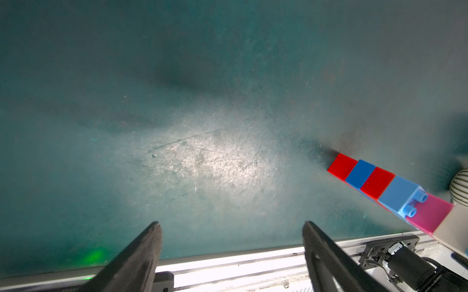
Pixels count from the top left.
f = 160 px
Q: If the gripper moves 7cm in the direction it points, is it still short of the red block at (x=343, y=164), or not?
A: yep
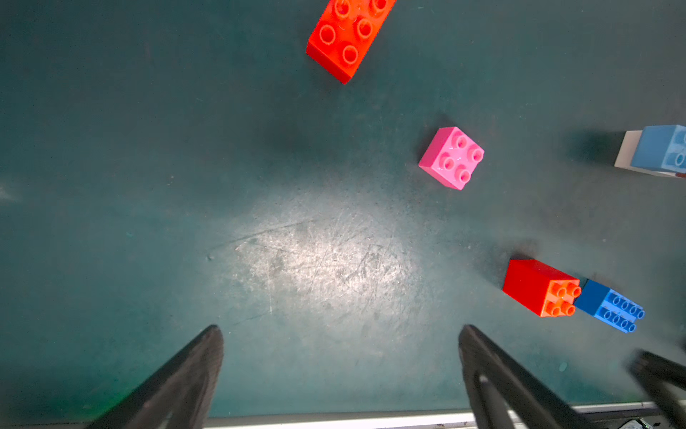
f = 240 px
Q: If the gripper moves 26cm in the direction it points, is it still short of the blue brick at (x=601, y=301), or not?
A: nope
